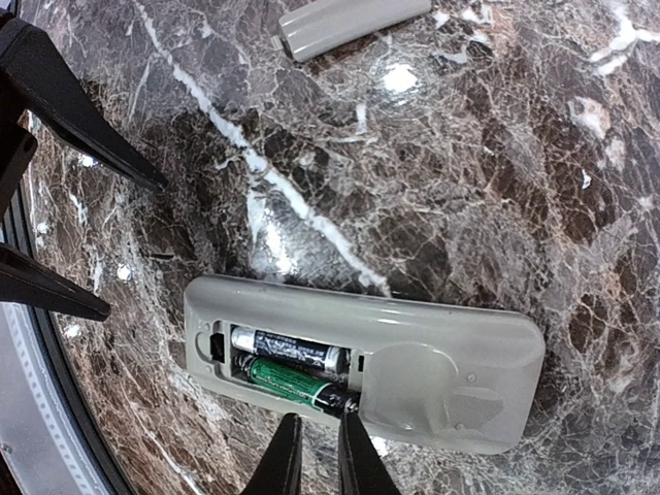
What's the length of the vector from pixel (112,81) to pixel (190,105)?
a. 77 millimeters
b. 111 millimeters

a

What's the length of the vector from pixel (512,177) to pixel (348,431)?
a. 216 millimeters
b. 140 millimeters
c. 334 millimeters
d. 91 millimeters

d

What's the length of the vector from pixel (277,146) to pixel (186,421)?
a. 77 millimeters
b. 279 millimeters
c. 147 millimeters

c

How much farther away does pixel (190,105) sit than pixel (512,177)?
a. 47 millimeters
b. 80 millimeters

a

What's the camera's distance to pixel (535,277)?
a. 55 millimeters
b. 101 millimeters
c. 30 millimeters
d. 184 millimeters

b

